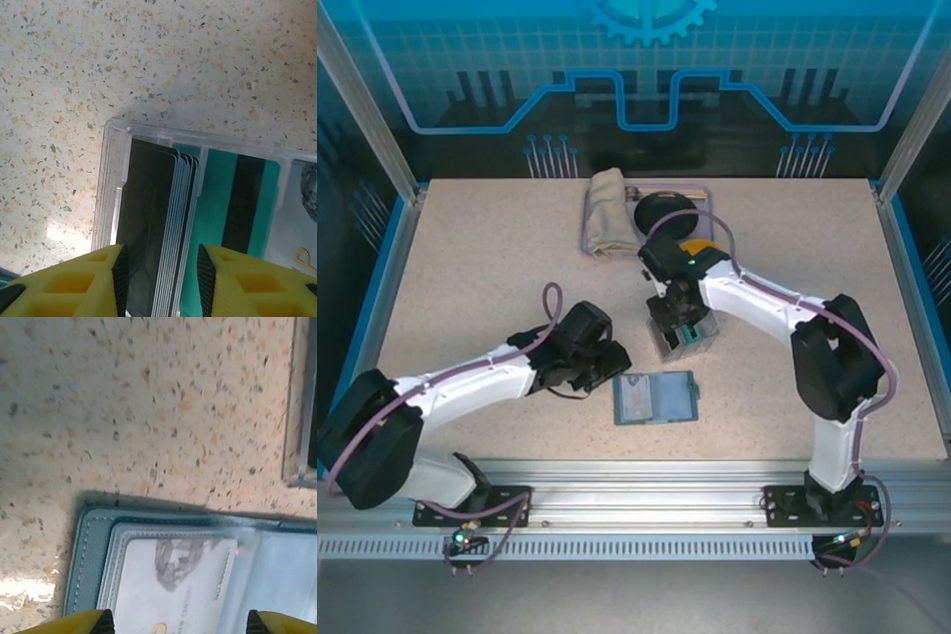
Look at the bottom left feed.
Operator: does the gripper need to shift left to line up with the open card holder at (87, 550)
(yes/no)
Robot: Yes.
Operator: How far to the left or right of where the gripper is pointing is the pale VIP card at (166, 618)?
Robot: 0.2 in left.
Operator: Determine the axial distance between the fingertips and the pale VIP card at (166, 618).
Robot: Around 1.8 in to go.
